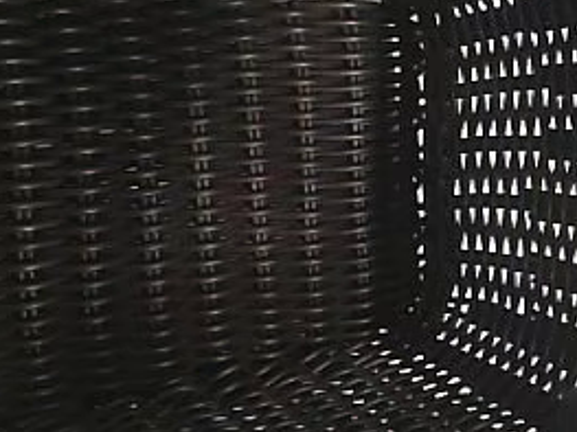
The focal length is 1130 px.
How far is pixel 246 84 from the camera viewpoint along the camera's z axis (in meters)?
0.366

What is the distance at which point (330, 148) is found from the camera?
389 millimetres

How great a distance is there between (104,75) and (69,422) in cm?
10.4

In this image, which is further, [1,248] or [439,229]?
[439,229]

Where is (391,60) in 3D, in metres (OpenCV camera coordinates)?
(0.036, -0.055, 0.398)

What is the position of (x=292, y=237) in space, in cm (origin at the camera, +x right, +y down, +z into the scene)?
(0.1, 0.7, 38.5)

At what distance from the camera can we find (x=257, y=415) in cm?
35.5

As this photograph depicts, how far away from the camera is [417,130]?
1.337ft

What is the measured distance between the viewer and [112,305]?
347 millimetres

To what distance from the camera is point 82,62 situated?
334 mm

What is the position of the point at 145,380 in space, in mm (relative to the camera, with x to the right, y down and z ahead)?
(-45, 52, 356)

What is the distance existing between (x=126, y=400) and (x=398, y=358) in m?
0.100

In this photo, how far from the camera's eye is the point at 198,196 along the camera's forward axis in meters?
0.360

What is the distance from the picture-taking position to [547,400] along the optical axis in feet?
1.224

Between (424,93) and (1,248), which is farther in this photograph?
(424,93)

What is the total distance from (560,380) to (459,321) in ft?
0.150

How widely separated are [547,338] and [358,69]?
11.2 centimetres

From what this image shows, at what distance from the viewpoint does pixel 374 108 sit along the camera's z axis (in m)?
0.397

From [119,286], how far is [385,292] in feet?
0.358

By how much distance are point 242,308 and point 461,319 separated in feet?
0.272
